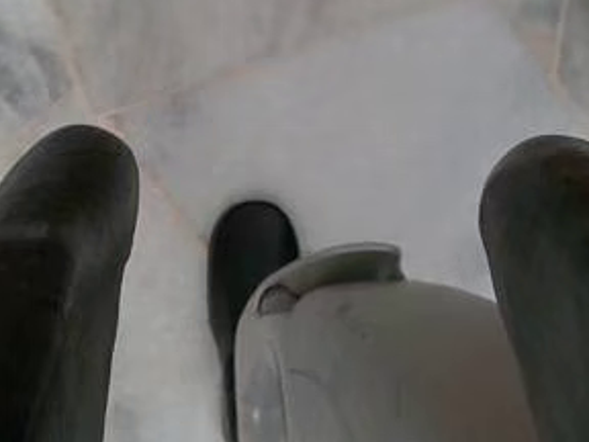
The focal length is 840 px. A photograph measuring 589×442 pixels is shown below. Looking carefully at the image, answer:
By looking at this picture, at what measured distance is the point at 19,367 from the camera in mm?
61

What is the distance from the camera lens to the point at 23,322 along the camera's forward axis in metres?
0.064

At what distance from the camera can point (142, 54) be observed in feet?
2.076

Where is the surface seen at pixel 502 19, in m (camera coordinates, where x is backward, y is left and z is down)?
(-0.653, -0.162, -0.158)

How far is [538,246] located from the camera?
8.9 cm

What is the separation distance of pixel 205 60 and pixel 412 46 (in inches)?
6.35

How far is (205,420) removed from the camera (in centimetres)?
65.2

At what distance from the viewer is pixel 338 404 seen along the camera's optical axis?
0.195 metres

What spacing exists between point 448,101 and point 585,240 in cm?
58.5

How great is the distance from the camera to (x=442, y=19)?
649 mm

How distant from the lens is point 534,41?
656 millimetres

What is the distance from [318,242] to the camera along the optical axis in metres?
0.649

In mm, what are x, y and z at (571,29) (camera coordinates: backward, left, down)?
(-658, -217, -151)

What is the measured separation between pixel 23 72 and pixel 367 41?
0.267 meters

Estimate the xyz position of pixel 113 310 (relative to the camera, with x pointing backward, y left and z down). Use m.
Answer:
(-0.096, 0.021, 0.010)
